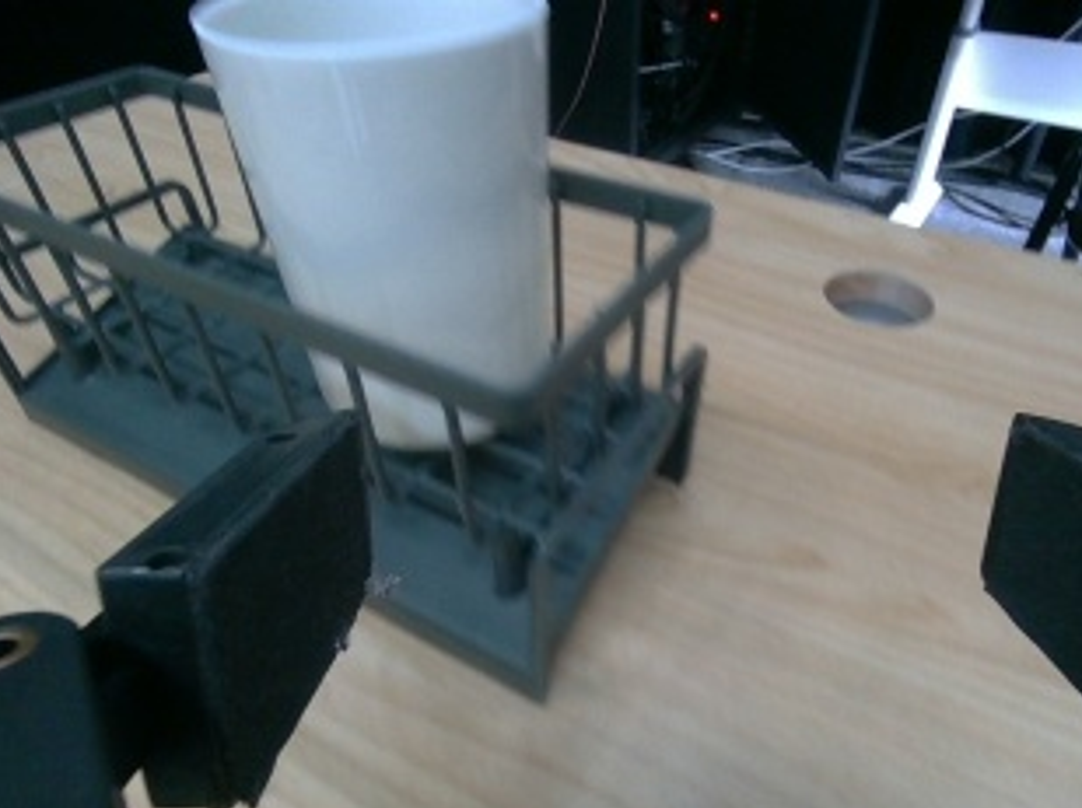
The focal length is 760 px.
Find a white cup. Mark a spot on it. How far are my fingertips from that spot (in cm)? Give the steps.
Where the fingertips would meet: at (661, 463), depth: about 11.2 cm
White cup: at (383, 92), depth: about 13.9 cm
Ahead = object depth - fingertip depth = 13.9 - 11.2 = 2.7 cm
Right of the fingertips: about -4.9 cm
Down from the fingertips: about -6.7 cm
Distance = sqrt(ahead^2 + right^2 + down^2) = sqrt(2.7^2 + (-4.9)^2 + (-6.7)^2) = 8.7 cm
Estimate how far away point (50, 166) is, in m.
0.47
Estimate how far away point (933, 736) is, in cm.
19.5
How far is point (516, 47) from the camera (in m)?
0.15
